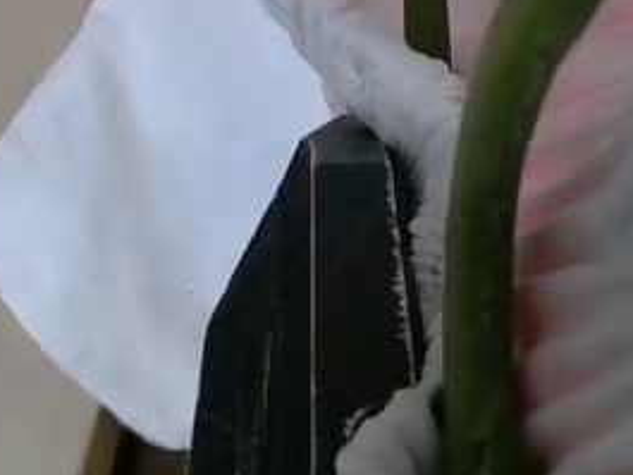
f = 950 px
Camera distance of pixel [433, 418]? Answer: 7.8 centimetres
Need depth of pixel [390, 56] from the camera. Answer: 8.4 centimetres
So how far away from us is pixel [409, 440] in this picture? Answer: 7.6 centimetres
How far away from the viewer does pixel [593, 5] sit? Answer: 7.1 centimetres
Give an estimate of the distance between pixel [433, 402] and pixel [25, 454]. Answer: 27.9 centimetres
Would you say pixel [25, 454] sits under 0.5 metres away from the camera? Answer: yes
